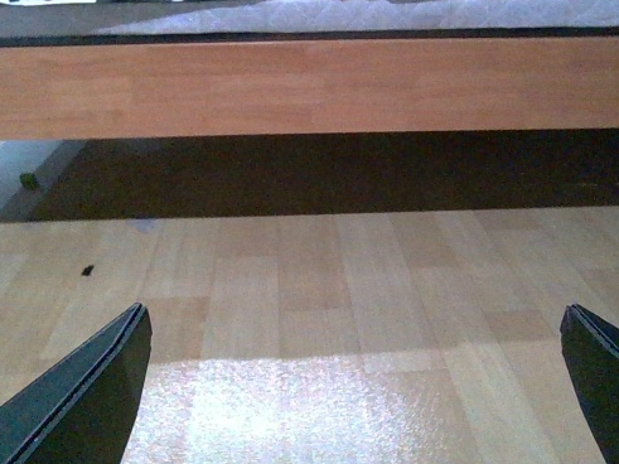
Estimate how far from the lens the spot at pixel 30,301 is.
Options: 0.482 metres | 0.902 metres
0.902 metres
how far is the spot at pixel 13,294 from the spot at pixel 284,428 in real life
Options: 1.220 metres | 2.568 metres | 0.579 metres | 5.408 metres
0.579 metres
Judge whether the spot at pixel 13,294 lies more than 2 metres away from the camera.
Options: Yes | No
No
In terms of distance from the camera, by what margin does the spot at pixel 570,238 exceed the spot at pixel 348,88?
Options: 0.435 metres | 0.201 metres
0.201 metres
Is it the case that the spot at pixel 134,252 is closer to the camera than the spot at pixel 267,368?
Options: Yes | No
No
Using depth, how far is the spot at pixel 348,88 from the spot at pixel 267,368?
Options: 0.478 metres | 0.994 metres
0.478 metres
